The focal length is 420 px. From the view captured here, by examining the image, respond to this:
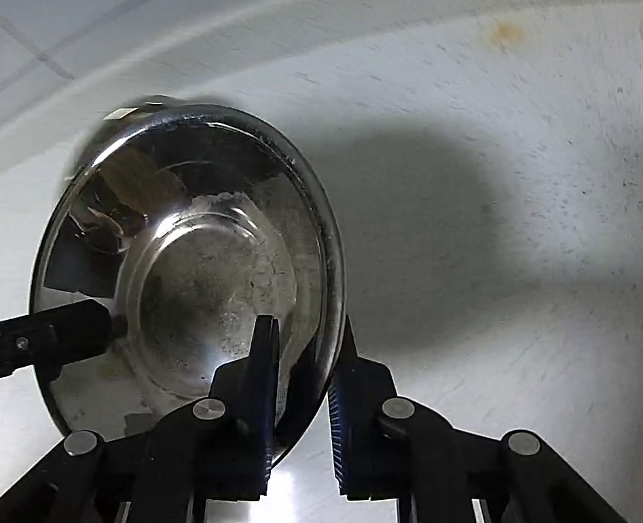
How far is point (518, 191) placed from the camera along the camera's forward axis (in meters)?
0.199

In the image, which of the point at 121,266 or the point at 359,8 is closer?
the point at 121,266

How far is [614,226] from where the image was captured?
0.177 m

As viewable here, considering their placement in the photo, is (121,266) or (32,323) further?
(121,266)

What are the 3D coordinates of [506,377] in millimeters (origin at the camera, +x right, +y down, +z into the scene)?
(87, 56, 179)

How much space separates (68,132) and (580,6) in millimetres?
436

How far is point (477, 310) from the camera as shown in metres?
0.192

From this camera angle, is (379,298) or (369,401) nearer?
(369,401)

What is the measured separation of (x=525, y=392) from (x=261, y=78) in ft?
0.828

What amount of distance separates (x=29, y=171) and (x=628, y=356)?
49.8cm

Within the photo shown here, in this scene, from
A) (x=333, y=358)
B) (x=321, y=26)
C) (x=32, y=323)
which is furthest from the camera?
(x=321, y=26)

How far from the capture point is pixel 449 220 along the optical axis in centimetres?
20.7

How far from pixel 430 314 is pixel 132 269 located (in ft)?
0.450

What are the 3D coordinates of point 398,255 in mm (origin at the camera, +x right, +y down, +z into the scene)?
(39, -3, 211)

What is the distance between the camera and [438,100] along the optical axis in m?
0.225

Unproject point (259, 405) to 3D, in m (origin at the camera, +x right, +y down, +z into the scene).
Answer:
(-0.013, 0.031, 0.085)

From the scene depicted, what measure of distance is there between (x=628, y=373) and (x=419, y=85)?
0.200 m

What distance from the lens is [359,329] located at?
0.679 feet

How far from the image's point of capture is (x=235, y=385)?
0.300 feet

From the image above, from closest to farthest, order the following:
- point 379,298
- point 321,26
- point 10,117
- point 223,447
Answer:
point 223,447, point 379,298, point 321,26, point 10,117

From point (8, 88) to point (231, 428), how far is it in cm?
37.0

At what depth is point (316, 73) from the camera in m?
0.255

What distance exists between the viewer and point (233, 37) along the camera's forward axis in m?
0.246
